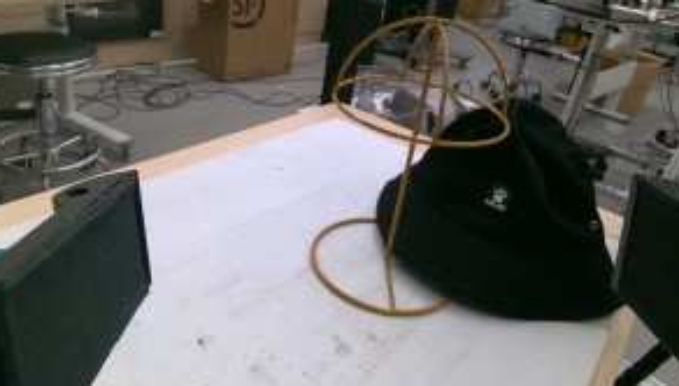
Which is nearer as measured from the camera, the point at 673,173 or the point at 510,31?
the point at 673,173

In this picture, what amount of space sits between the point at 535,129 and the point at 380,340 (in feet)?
0.91

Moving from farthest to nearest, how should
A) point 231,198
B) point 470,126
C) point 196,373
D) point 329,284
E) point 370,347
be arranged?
1. point 231,198
2. point 470,126
3. point 329,284
4. point 370,347
5. point 196,373

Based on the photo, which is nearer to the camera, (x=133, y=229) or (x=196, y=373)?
(x=133, y=229)

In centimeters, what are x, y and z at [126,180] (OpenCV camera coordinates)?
(-3.5, -0.2, 8.1)

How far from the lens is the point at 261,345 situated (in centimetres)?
41.9

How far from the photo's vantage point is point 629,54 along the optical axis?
323.4 centimetres

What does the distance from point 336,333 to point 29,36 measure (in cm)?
156.0

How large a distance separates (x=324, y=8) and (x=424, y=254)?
3367 mm

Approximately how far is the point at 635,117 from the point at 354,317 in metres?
3.60

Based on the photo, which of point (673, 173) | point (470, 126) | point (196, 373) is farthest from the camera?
point (673, 173)

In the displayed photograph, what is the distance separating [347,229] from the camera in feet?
1.92

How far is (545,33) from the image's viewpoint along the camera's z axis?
3.53 meters

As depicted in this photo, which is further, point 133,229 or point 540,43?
point 540,43

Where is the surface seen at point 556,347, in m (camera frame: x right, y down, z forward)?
(0.199, 0.142, 0.473)

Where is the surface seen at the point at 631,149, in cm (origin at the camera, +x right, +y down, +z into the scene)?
(165.2, -24.6, 286.6)

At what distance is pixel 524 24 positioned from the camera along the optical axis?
11.756 feet

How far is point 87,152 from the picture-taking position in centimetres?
177.9

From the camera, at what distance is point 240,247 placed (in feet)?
1.72

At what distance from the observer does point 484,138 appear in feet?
1.73

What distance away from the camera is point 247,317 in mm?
443

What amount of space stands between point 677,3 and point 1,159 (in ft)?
9.36

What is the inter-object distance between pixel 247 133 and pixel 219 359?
0.43 metres
